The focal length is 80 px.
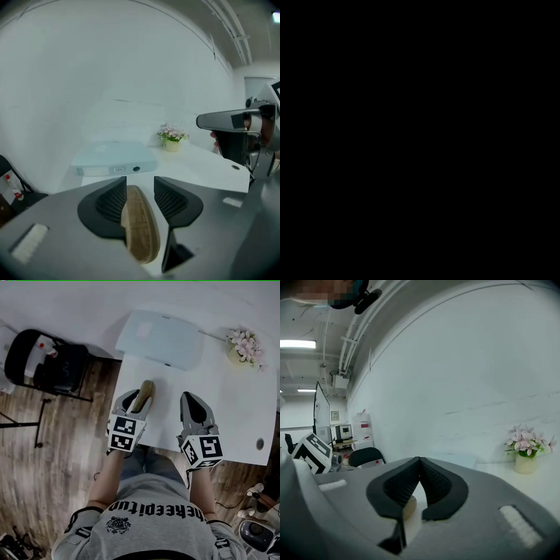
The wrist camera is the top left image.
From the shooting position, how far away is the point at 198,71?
1.953 ft

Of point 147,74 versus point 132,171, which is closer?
point 132,171

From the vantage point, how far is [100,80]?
35.8cm

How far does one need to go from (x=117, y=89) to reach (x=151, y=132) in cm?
34.6

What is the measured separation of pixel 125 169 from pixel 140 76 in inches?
20.36

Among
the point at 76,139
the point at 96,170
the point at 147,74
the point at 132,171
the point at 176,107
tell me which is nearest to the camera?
the point at 96,170

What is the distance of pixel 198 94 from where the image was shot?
0.664m

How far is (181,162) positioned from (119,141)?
37.6 centimetres

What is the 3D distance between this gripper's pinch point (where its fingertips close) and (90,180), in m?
0.245

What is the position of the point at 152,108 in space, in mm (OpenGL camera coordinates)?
(82, 205, -524)

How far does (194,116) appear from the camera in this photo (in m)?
0.718

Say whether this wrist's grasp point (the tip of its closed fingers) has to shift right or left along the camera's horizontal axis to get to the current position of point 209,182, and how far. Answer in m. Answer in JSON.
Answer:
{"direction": "right", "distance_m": 0.294}

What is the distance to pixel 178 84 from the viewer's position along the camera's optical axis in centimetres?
54.8

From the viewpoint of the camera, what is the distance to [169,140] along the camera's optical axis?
0.544 metres

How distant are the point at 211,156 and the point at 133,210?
0.681 meters

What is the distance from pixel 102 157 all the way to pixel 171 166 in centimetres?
32.8

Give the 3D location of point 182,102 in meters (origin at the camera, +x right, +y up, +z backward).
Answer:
(0.353, 0.311, -0.609)

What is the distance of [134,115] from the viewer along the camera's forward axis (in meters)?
0.490

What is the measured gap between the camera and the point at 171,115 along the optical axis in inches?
23.59

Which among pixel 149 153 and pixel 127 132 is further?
pixel 127 132

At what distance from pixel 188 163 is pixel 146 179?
27.3 cm

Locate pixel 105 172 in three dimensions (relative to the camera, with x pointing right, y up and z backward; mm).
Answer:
(-125, -120, -273)

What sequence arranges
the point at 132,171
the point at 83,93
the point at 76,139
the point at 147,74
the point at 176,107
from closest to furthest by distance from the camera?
the point at 132,171
the point at 83,93
the point at 76,139
the point at 147,74
the point at 176,107

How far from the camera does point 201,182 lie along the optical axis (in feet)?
0.916

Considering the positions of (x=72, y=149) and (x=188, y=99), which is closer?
(x=72, y=149)

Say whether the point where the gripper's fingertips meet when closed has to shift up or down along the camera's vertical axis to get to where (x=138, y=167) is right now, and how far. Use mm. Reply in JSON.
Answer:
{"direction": "down", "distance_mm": 52}

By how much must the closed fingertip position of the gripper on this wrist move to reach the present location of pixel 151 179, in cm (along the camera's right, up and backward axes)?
(3.9, -9.8, -18.7)
